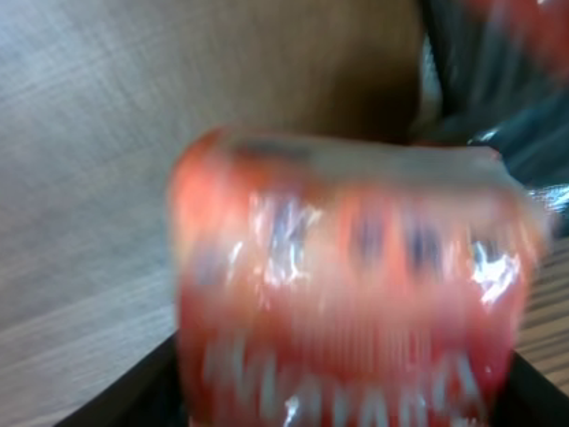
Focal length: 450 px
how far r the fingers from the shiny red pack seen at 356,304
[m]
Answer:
About 0.036 m.
